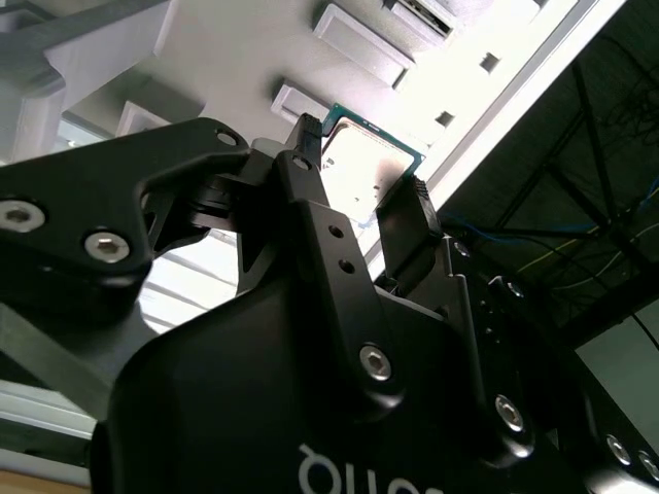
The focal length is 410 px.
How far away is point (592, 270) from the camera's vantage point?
56.43 inches

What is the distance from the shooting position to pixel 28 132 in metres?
0.112

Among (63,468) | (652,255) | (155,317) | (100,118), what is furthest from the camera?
(652,255)

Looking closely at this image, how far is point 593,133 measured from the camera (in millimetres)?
953

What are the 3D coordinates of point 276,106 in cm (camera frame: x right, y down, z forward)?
(-2.9, -8.0, 23.5)

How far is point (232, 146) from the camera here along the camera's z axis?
0.107 metres

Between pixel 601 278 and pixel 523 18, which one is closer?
pixel 523 18

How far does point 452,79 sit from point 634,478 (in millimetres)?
220

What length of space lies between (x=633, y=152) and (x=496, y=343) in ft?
4.623

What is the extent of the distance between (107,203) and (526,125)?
1.234 metres

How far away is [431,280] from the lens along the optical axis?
118 millimetres

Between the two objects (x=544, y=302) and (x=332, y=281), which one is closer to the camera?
(x=332, y=281)

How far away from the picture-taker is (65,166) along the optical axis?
7.4 cm

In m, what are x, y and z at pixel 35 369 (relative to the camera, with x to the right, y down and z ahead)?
(-0.046, 0.019, 0.063)

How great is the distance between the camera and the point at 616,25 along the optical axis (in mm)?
972

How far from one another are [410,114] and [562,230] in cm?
126.6

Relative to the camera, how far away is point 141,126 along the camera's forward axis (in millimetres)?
216

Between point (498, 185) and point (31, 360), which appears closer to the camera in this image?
point (31, 360)

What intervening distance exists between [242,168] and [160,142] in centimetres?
2.5

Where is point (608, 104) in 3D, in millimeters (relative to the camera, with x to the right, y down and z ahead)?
(756, -381, 1087)

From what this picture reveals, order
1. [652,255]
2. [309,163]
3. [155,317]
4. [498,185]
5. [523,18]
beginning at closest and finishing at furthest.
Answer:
[309,163]
[523,18]
[155,317]
[498,185]
[652,255]

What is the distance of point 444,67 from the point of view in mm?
240

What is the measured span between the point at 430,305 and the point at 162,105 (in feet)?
0.691
